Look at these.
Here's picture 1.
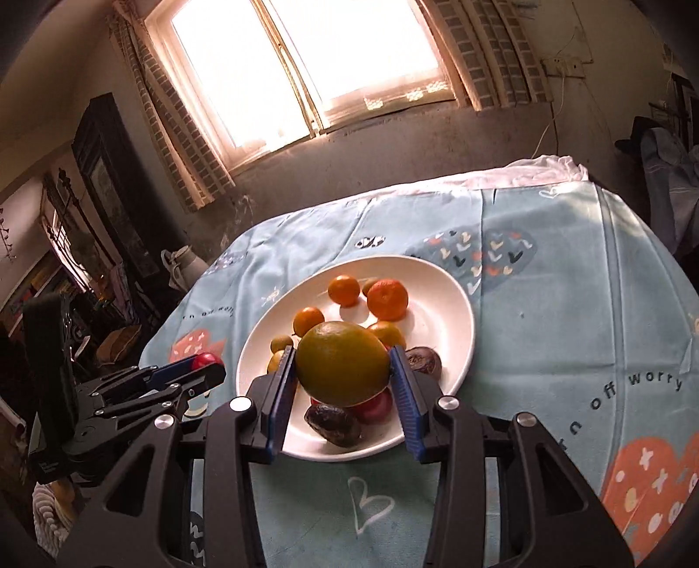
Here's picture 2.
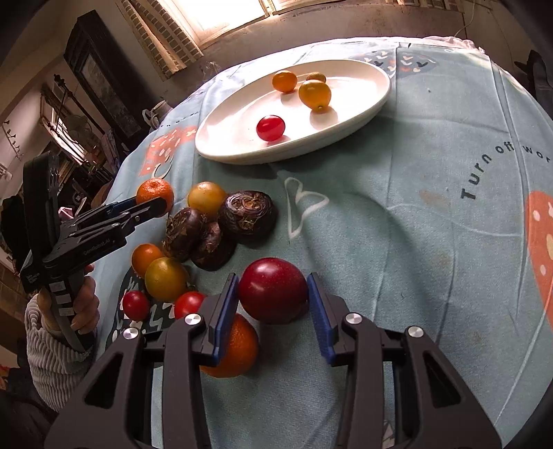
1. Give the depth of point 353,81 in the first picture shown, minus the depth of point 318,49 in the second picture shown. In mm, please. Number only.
394
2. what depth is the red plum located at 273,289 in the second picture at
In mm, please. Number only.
102
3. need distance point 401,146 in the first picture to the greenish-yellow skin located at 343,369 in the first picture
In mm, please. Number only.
993
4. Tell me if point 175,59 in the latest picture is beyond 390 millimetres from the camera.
yes
